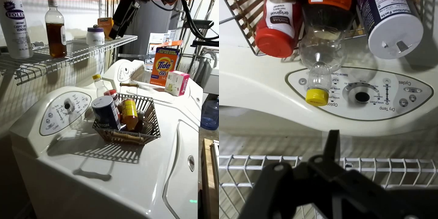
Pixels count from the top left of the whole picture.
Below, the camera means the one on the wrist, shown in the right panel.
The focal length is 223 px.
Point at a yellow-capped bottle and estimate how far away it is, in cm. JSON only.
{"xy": [317, 96], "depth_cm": 34.2}
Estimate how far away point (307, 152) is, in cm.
76.2
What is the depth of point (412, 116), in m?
0.549
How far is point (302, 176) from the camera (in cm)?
11.0
